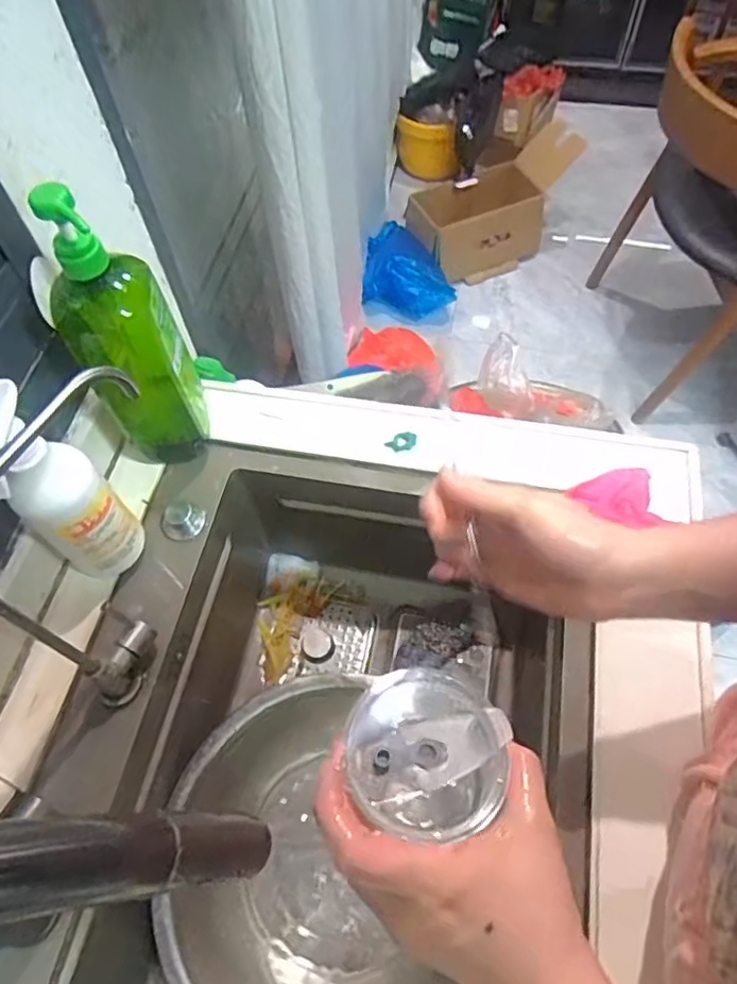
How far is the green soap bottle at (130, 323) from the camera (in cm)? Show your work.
Edge pixels: (44, 182), (183, 460)
Real span ≈ 28.1 cm
Apparent span = √((183 - 44)² + (460 - 182)²) = 311 px
Focal length ≈ 630 px
Distance from the camera = focal length · real span / apparent span = 630 · 28.1 / 311 = 56.9 cm
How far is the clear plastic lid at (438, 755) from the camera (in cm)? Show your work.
Edge pixels: (422, 667), (424, 842)
Real span ≈ 9.2 cm
Apparent span = √((424 - 422)² + (842 - 667)²) = 175 px
Distance from the camera = focal length · real span / apparent span = 630 · 9.2 / 175 = 33.1 cm
